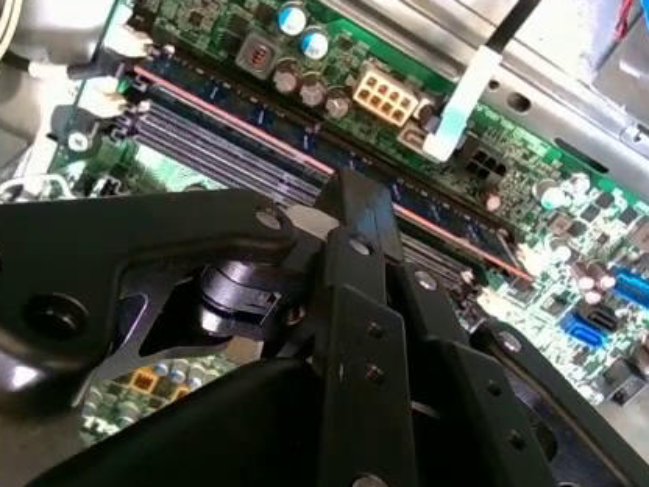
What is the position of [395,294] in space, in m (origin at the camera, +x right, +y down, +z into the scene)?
(0.014, 0.010, 0.120)

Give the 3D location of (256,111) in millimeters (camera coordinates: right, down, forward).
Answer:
(-20, -38, 179)

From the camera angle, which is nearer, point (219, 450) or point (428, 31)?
point (219, 450)

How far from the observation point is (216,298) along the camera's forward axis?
0.350 ft

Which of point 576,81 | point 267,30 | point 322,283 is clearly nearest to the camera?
point 322,283

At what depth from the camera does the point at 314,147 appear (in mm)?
182

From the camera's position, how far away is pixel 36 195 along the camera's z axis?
8.13 inches

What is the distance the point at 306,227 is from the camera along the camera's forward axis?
5.02 inches

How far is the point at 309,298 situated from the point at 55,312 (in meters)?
0.051

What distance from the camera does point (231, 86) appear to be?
18.4cm

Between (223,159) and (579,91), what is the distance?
5.01 inches

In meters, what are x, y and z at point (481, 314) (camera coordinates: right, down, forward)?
(0.057, 0.026, 0.224)

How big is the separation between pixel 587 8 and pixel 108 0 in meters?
0.158

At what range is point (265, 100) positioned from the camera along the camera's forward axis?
18.8 cm

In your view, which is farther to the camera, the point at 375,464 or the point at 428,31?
the point at 428,31

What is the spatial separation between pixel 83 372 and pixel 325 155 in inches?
4.90

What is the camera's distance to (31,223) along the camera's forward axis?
0.081m

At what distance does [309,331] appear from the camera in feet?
0.315

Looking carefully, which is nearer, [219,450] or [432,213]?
[219,450]

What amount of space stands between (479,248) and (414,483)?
13.3cm

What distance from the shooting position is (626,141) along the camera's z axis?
0.225 meters

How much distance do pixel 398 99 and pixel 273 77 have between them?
3.9 centimetres

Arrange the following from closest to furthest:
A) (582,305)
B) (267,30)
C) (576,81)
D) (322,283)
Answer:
(322,283) < (267,30) < (576,81) < (582,305)
